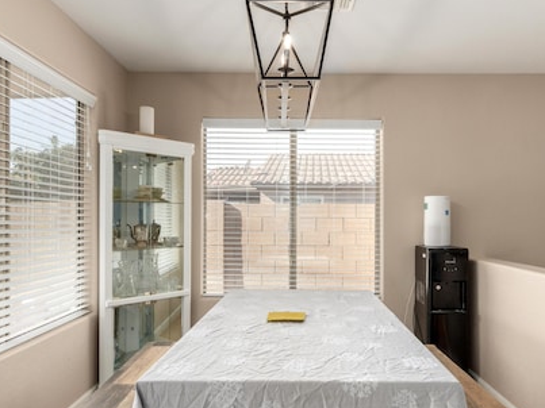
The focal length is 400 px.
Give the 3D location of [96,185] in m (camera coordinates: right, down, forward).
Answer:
(-1.28, -0.13, 2.99)

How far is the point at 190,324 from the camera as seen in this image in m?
3.34

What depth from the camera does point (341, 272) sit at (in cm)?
353

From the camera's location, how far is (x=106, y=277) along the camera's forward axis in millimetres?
2879

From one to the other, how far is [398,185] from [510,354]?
1.53 meters

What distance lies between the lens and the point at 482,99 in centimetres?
342

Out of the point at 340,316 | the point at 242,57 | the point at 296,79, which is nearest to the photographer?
the point at 296,79

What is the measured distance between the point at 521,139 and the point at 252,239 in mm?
2502

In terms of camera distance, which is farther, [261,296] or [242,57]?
[242,57]

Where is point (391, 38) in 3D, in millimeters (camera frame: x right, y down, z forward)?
(833, -1150, 2781)

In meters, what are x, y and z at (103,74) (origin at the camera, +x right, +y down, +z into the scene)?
(-1.27, -0.97, 3.10)

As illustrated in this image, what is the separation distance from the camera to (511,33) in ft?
8.69

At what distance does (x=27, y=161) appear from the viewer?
2.29 m

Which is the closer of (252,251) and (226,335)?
(226,335)

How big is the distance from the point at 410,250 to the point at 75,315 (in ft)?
8.62

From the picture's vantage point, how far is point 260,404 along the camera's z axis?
1244mm

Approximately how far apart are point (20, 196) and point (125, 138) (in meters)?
0.91

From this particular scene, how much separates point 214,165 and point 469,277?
2.35 metres

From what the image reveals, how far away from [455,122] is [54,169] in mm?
3103

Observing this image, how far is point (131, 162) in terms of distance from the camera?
3.07m

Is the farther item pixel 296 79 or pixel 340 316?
pixel 340 316

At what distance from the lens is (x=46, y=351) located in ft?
7.65

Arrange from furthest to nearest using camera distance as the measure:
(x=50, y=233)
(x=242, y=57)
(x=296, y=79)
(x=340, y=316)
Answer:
(x=242, y=57)
(x=50, y=233)
(x=340, y=316)
(x=296, y=79)
